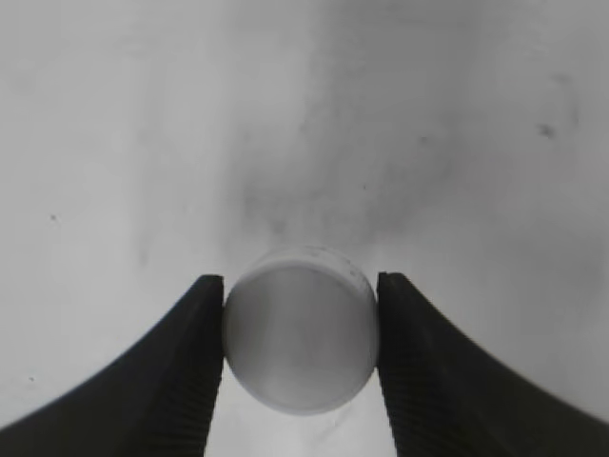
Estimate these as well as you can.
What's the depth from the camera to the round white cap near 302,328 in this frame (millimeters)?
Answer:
The round white cap near 302,328 sits about 104 mm away.
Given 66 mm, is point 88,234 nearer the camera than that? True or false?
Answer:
false
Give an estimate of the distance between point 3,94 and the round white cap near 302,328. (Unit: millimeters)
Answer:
Roughly 119 mm.
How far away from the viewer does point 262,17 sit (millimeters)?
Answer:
Close to 134 mm.
